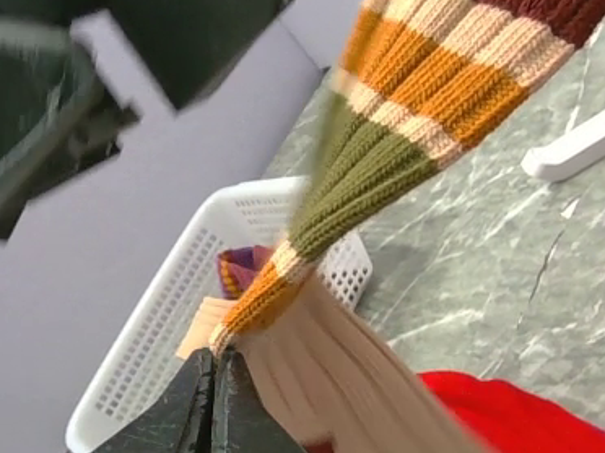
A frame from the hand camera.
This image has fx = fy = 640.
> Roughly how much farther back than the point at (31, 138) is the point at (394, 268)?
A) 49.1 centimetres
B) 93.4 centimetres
A
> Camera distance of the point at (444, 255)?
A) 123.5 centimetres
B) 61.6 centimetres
B
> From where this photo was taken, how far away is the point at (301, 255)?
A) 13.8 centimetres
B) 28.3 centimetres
A
